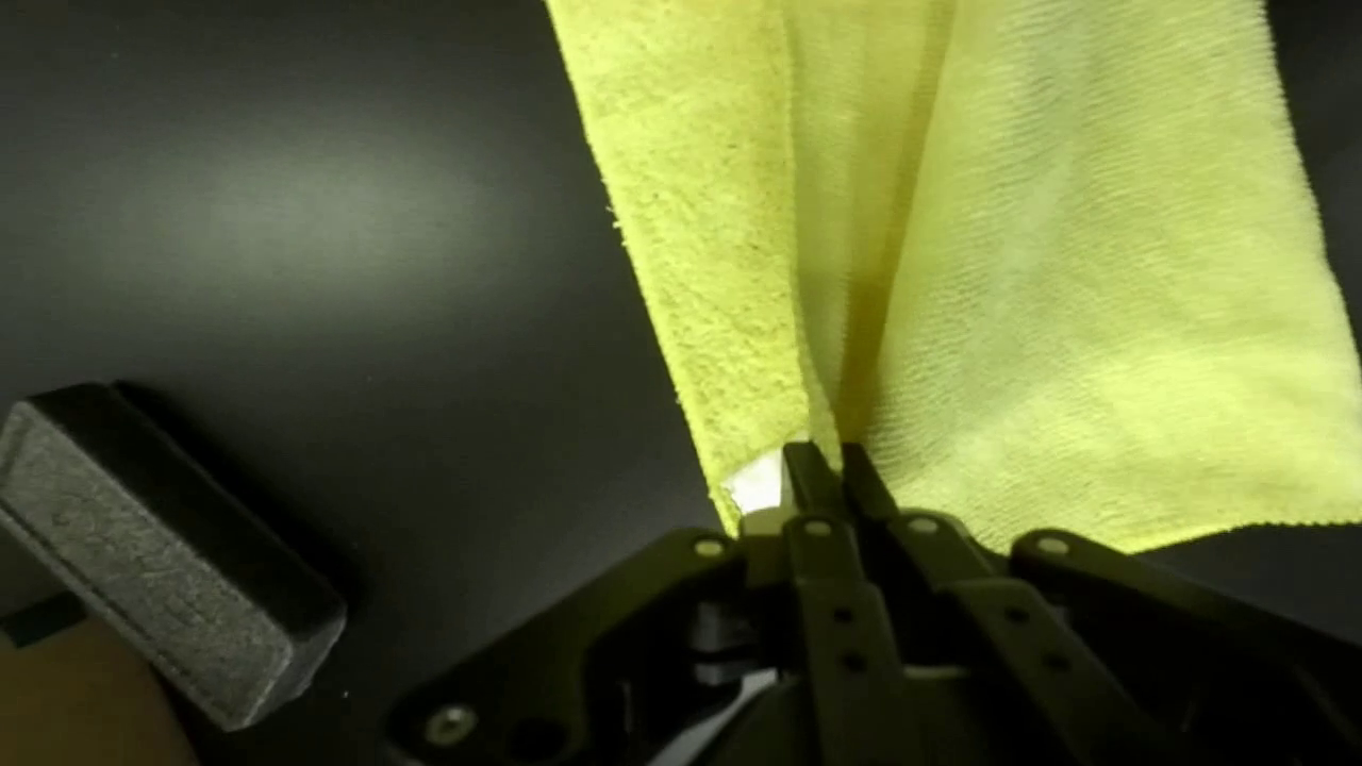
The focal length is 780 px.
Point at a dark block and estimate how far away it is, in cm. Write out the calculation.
Position in the image: (160, 552)
Edge pixels: (98, 614), (218, 485)
Apparent size = sqrt((218 - 98)^2 + (614 - 485)^2) = 176 px
Physical size: about 6.1 cm
Distance from the camera = focal length * physical size / apparent size = 780 * 6.1 / 176 = 27.0 cm
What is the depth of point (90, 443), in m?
0.27
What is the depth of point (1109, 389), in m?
0.19
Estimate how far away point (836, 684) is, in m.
0.08
